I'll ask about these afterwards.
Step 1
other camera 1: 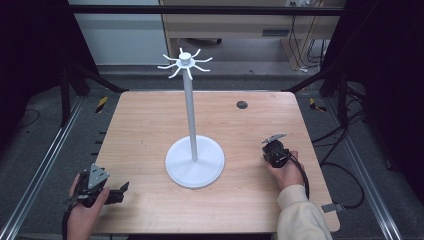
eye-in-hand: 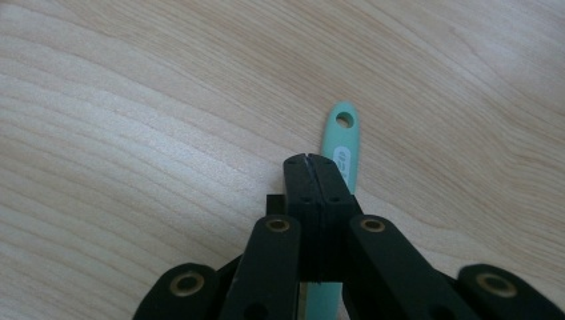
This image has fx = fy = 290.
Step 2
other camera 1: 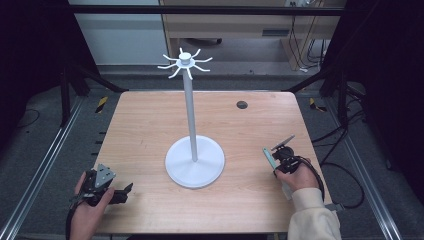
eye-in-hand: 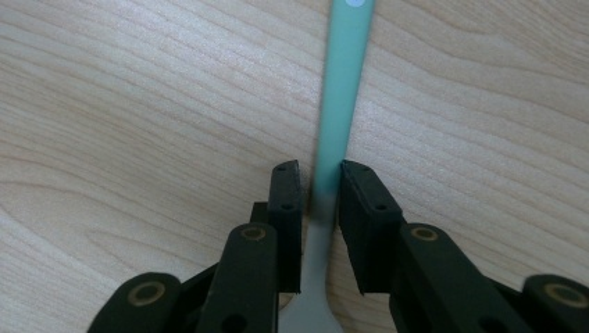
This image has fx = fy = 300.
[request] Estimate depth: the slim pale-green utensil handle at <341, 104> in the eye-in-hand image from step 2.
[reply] 10.5 cm
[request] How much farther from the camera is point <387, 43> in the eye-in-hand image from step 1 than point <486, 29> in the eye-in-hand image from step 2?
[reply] 2.9 cm
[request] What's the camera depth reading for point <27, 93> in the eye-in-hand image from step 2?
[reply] 10.6 cm
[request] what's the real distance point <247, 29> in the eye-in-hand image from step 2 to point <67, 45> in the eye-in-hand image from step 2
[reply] 6.4 cm
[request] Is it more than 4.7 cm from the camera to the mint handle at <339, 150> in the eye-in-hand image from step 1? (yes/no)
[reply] yes
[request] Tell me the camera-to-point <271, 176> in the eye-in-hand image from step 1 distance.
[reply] 11.4 cm
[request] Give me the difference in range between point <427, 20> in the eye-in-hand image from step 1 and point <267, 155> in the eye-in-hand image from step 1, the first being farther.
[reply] 2.8 cm
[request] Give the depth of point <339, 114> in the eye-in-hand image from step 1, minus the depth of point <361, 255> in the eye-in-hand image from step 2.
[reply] 4.5 cm
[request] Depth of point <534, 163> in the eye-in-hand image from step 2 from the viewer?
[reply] 11.3 cm
